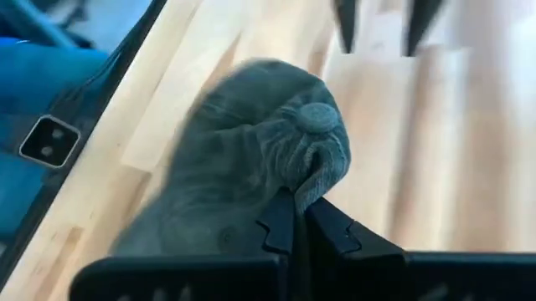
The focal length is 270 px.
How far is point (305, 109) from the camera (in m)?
0.113
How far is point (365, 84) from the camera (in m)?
0.263
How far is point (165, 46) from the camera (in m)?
0.327
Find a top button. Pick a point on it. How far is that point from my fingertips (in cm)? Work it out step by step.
Where the fingertips would meet: at (300, 198), depth ≈ 10.9 cm
Top button: at (317, 115), depth ≈ 10.9 cm
Forward = object depth - fingertip depth = 10.9 - 10.9 = 0.0 cm
Right of the fingertips ≈ 0.7 cm
Down from the fingertips ≈ -3.3 cm
Distance = √(forward² + right² + down²) = √(0.0² + 0.7² + (-3.3)²) = 3.4 cm
